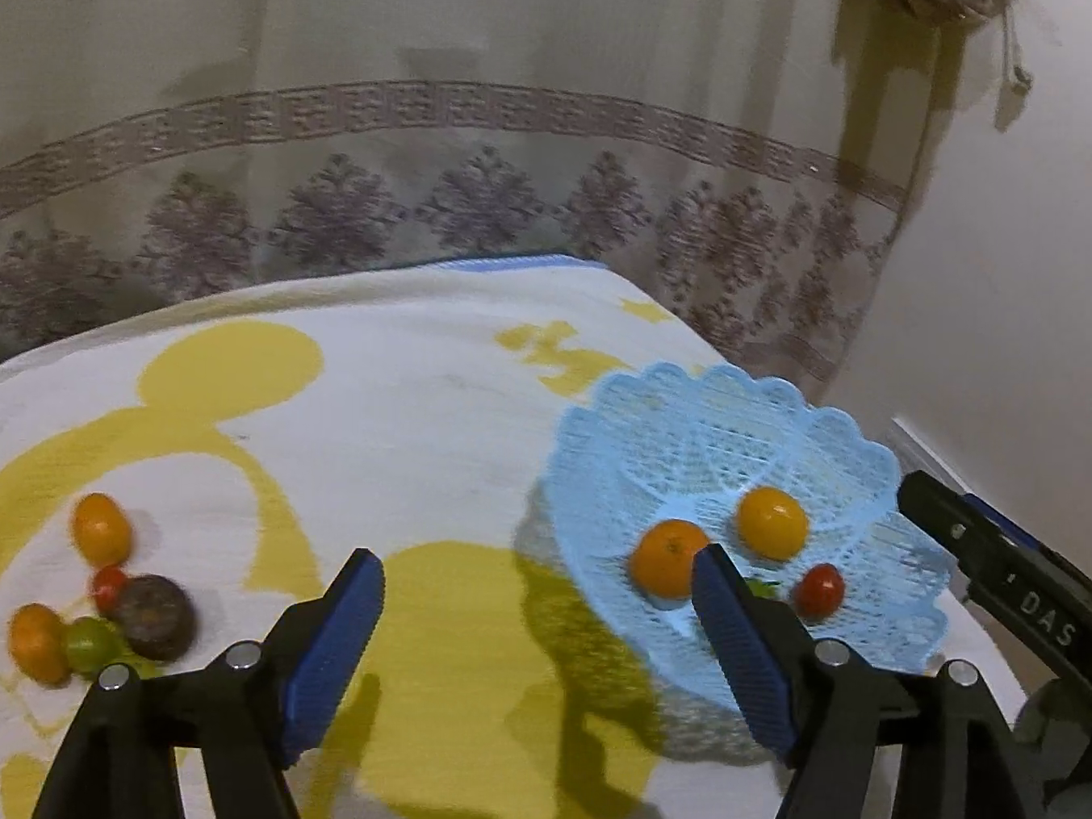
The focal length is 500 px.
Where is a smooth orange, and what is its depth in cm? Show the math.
Location: (661, 561)
Edges: (652, 594), (681, 520)
Apparent span = sqrt((681 - 652)^2 + (594 - 520)^2) = 79 px
Real span ≈ 3.6 cm
Distance = focal length * real span / apparent span = 500 * 3.6 / 79 = 22.8 cm
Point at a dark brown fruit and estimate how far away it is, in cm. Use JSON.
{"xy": [154, 612], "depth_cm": 15.7}
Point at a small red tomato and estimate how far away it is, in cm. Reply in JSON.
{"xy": [817, 594], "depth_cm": 20.7}
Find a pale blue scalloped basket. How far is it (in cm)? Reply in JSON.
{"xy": [665, 445], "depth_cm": 28.2}
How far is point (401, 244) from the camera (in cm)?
49.7
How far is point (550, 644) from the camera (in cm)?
20.4
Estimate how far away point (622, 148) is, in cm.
51.9
